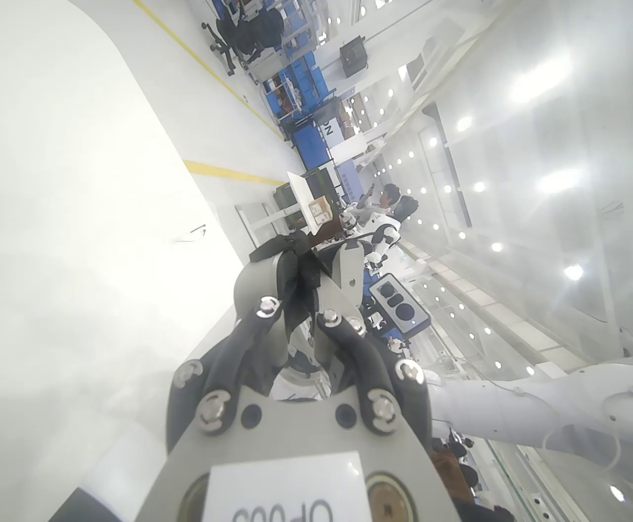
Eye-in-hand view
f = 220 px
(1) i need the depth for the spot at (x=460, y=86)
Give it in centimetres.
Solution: approximately 437.6cm
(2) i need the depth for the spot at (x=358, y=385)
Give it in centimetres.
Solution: approximately 6.8cm
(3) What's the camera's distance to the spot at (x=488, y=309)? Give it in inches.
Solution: approximately 203.4in
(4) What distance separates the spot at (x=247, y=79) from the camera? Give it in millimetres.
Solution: approximately 4179mm
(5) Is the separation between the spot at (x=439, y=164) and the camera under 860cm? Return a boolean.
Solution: true
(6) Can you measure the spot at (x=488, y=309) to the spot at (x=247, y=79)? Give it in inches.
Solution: approximately 281.7in
